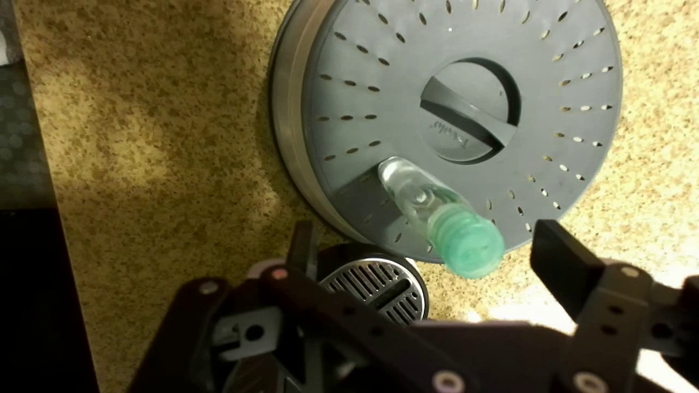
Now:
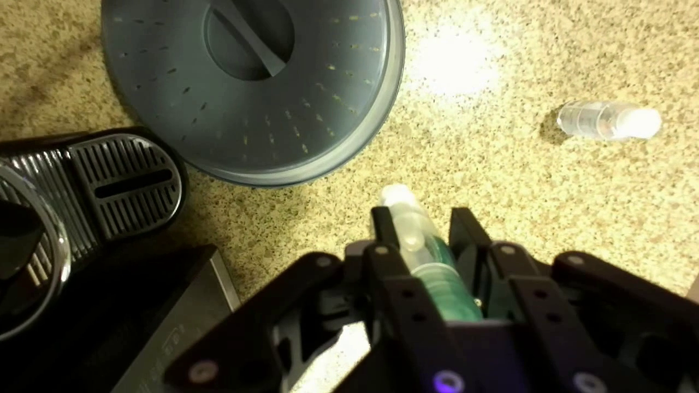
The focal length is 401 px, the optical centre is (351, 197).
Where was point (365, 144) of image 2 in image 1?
hidden
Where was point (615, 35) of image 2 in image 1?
out of view
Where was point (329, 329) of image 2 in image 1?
on the gripper
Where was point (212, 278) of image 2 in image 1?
hidden
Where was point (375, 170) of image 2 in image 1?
hidden
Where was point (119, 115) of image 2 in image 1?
hidden
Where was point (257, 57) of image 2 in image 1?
[483, 133]
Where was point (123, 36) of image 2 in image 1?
[341, 173]
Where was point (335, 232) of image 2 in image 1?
hidden
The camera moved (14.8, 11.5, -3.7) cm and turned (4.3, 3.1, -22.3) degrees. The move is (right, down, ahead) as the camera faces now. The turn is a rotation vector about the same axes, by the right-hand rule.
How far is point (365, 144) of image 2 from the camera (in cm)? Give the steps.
In image 1: hidden, so can't triangulate
Depth: about 38.0 cm
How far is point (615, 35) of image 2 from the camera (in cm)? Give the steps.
In image 1: out of view, so can't triangulate
Depth: about 39.8 cm
